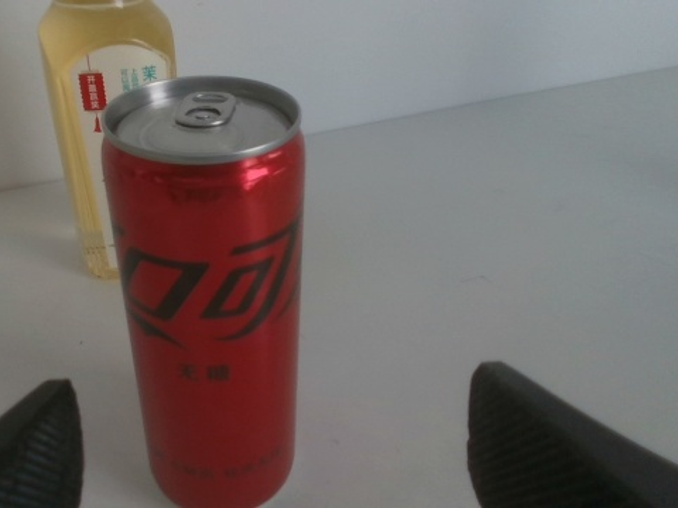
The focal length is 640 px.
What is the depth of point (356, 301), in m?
0.35
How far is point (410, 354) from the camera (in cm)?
31.0
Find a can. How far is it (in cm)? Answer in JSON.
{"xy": [204, 153], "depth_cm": 15.7}
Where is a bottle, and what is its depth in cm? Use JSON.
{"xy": [106, 37], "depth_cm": 28.3}
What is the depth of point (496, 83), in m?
0.57
